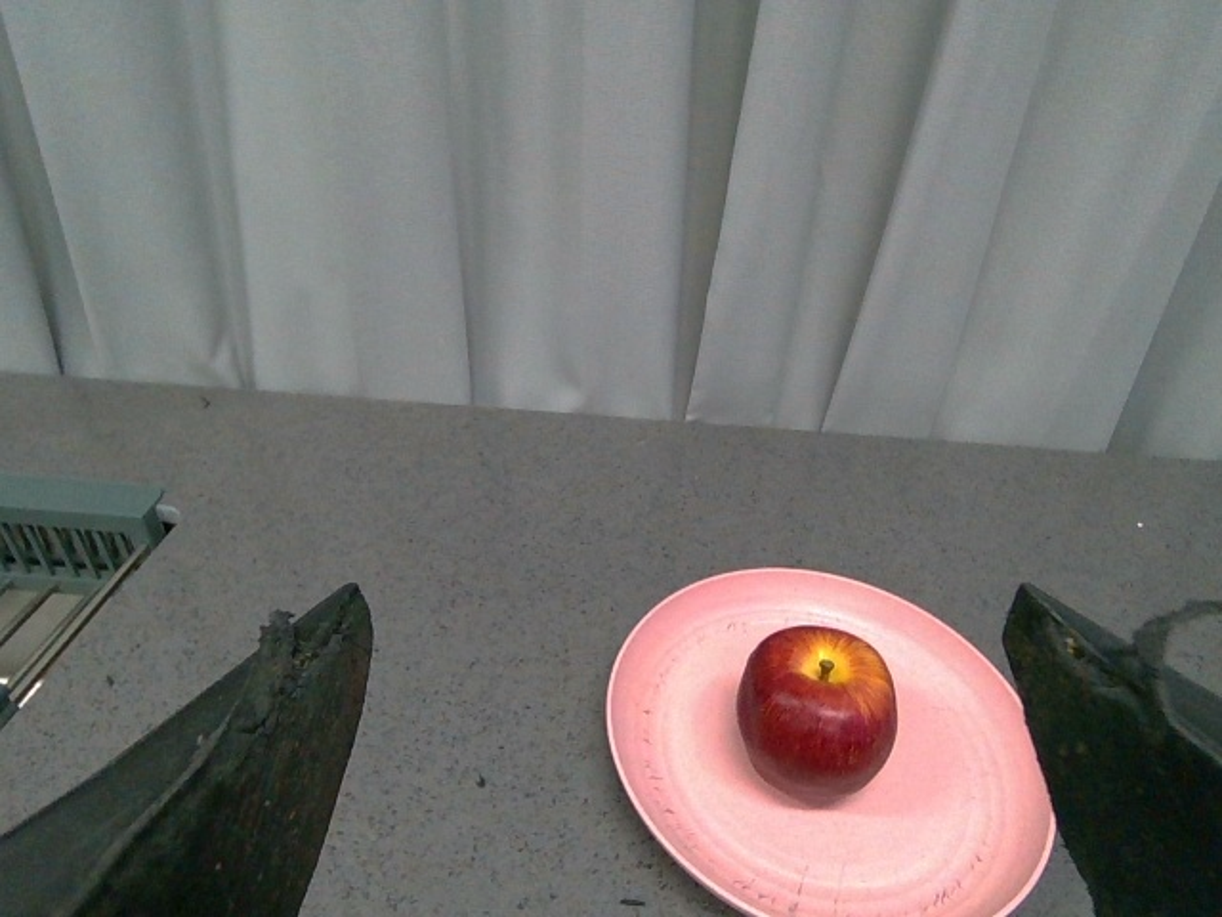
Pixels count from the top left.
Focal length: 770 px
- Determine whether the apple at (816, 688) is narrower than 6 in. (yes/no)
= Yes
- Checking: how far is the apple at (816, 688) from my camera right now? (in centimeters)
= 35.6
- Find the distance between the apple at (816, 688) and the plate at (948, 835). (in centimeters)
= 10.4
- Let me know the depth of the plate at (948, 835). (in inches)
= 14.6
